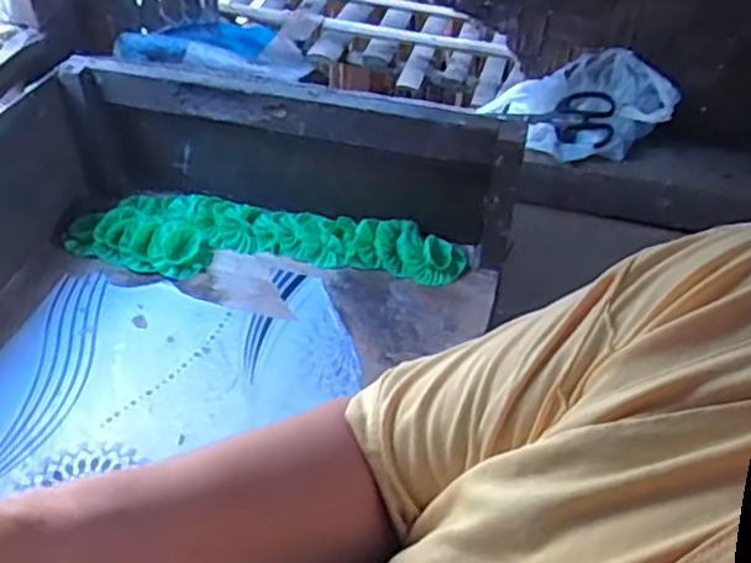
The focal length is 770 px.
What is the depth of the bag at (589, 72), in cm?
92.5
